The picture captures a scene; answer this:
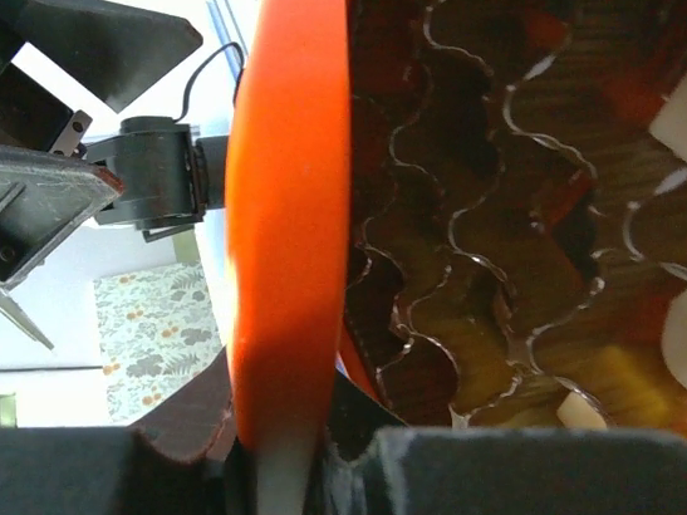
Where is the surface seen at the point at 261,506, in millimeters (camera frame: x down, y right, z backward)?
(39, -13, -83)

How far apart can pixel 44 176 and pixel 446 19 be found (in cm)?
13.5

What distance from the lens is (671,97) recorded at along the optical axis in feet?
0.433

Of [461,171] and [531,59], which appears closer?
[531,59]

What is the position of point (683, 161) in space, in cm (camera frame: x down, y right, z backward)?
(-2.1, 7.4, -12.8)

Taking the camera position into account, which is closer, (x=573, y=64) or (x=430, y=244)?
(x=573, y=64)

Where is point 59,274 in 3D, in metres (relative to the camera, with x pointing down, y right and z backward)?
(0.077, -1.294, -2.336)

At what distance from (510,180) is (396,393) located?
0.100 meters

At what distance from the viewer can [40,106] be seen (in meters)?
0.242

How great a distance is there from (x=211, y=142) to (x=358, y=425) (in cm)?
41.3

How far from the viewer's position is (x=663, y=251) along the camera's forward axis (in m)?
0.116

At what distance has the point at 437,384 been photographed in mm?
216

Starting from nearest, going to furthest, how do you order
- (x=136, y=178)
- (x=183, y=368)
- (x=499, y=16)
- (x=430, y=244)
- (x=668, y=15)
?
(x=668, y=15), (x=499, y=16), (x=430, y=244), (x=136, y=178), (x=183, y=368)

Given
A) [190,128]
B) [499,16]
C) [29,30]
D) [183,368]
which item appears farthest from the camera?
[183,368]

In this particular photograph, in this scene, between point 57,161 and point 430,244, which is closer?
point 57,161

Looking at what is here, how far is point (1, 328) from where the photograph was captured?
2.100 metres

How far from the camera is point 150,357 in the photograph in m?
2.144

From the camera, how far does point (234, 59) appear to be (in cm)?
55.2

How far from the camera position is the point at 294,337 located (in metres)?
0.063

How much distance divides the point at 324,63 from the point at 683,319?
0.362 ft

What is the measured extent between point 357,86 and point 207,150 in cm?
26.6

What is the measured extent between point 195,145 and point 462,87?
32.3 cm

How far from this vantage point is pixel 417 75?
201 mm
